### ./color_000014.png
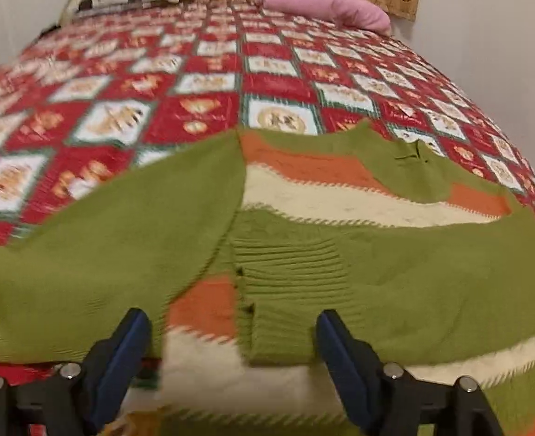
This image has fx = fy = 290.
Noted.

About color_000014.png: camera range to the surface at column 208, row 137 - 25.2 cm
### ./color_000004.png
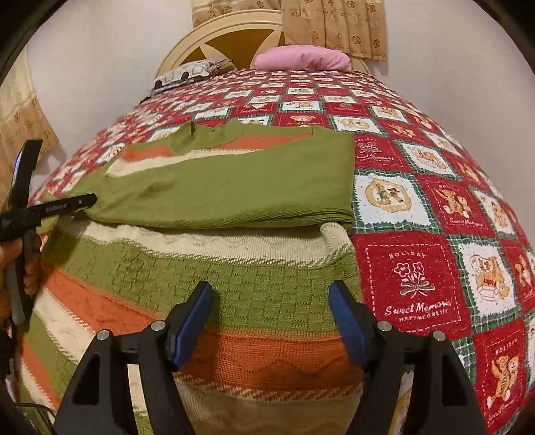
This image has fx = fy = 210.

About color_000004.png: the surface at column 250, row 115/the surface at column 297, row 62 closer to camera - The surface at column 250, row 115
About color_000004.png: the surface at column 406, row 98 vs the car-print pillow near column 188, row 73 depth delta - 15.8 cm
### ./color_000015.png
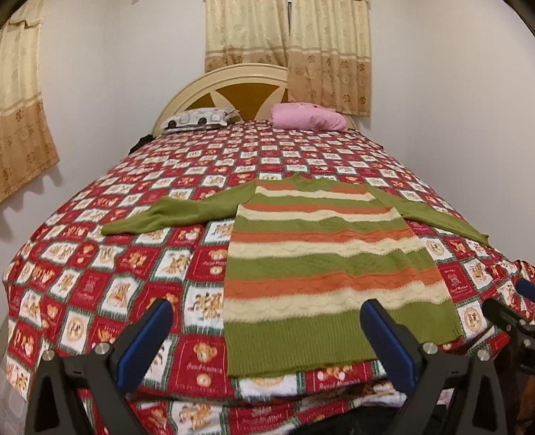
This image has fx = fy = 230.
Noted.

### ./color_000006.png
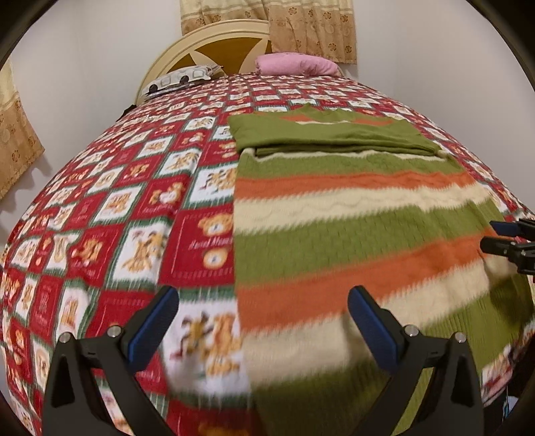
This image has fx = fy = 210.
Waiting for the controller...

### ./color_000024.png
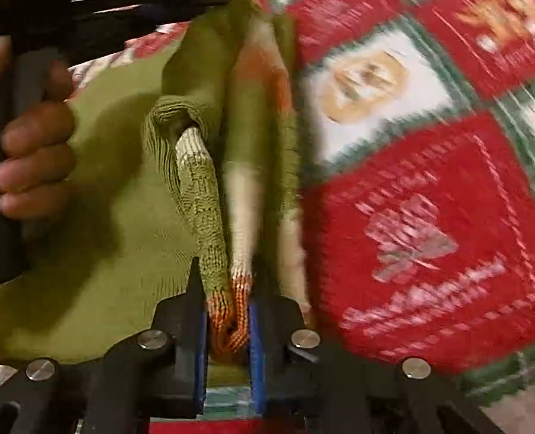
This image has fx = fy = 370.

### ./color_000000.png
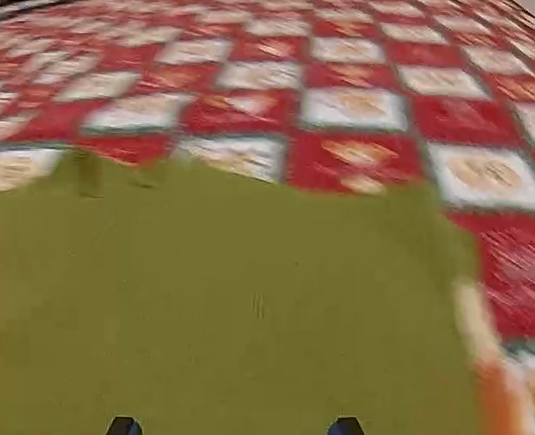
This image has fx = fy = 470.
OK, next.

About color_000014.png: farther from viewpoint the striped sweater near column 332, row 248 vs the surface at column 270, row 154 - The surface at column 270, row 154
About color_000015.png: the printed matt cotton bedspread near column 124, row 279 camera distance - 34.3 cm
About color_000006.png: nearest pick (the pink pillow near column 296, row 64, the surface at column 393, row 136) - The surface at column 393, row 136
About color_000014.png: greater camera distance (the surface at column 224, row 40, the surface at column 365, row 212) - The surface at column 224, row 40
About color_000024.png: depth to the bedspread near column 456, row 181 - 11.8 cm
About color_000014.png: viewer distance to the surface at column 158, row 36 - 52.3 cm
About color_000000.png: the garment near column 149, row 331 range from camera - 19.3 cm
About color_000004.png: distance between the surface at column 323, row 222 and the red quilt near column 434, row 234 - 10.4 cm
